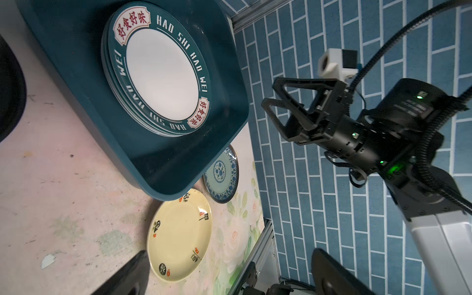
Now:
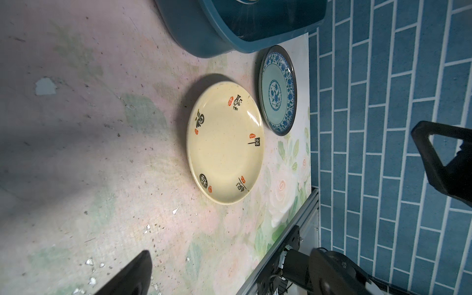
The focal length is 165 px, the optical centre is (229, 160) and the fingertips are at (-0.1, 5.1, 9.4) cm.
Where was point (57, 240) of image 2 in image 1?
out of view
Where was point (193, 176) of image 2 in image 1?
[152, 271]
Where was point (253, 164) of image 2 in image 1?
[204, 234]
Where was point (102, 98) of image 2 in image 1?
[84, 248]
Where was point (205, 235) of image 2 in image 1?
out of view
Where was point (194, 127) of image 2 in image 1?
[152, 233]
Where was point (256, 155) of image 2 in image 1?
[206, 227]
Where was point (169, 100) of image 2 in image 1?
[132, 222]
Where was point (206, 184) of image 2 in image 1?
[165, 270]
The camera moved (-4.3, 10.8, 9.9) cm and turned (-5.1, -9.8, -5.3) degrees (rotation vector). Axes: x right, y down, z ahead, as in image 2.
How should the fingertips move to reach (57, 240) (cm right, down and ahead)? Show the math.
In image 1: out of view, so can't triangulate
Estimated depth ≈ 11.7 cm
Right of the camera ≈ -12.2 cm
Down from the camera ≈ 5.2 cm
From the fingertips = (right, down, depth) - fingertips = (-12.2, 5.2, 11.7) - (-0.1, 5.1, 9.4) = (-12.1, 0.1, 2.3) cm
Is that point where the fingertips would close? no
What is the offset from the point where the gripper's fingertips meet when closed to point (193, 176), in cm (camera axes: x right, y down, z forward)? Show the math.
In image 1: (152, 271)
Lens distortion: small, but non-square pixels can throw off triangulation
Estimated depth ≈ 17.9 cm
Right of the camera = (x - centre x) × depth / focal length = (193 - 229) × 17.9 / 165 = -3.9 cm
Down from the camera = (y - centre y) × depth / focal length = (176 - 160) × 17.9 / 165 = 1.7 cm
From the fingertips = (right, down, depth) - fingertips = (-3.9, 1.7, 17.9) - (-0.1, 5.1, 9.4) = (-3.8, -3.4, 8.5) cm
Is that point where the fingertips would close? no
